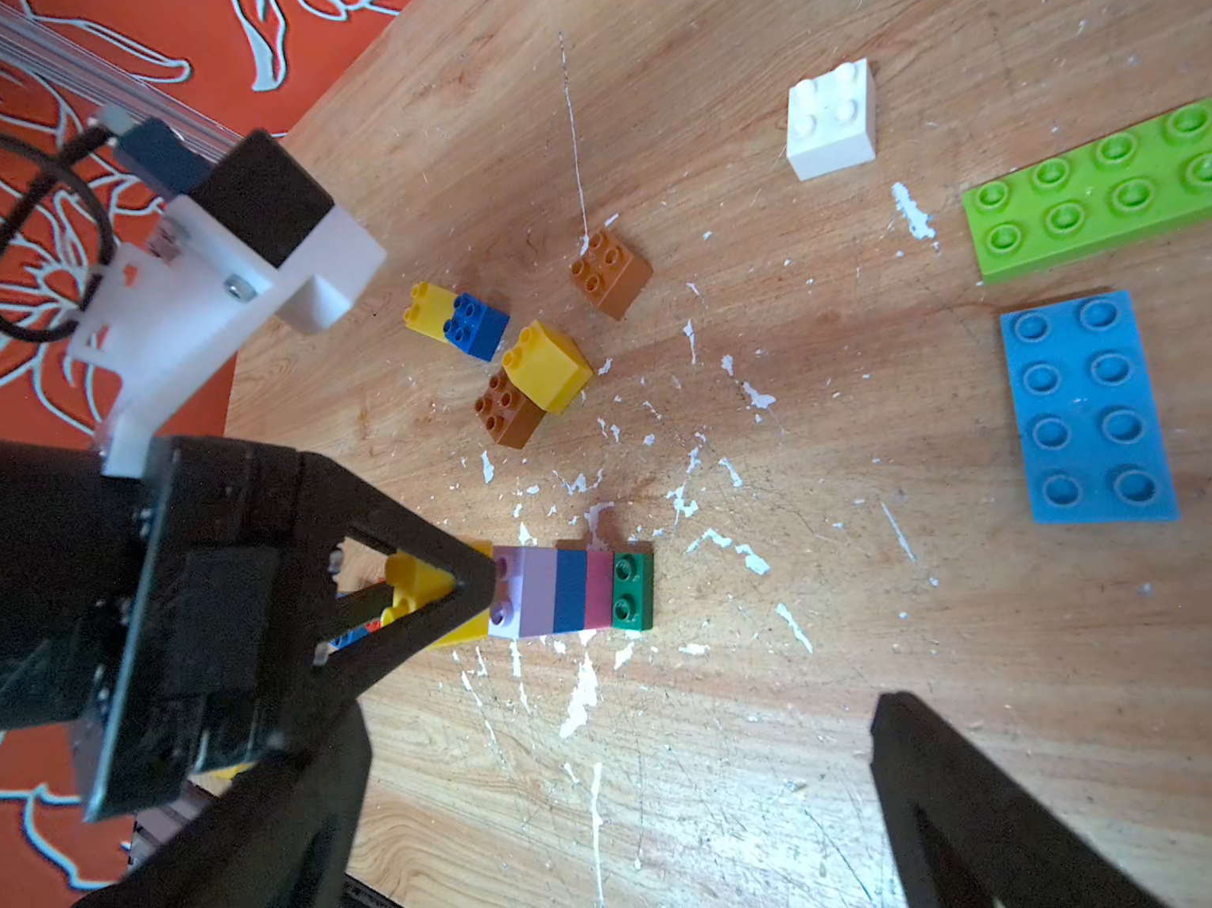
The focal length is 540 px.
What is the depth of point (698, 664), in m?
0.227
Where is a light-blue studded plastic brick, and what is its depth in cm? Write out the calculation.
Position in the image: (1087, 416)
Opposite edges: (1064, 301), (1107, 521)
Size in the image = sqrt((1107 - 1064)^2 + (521 - 301)^2) = 224 px
Actual size ≈ 6.4 cm
Distance from the camera = focal length * actual size / size in the image = 540 * 6.4 / 224 = 15.4 cm
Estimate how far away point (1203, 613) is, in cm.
14.5
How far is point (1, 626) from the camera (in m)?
0.114
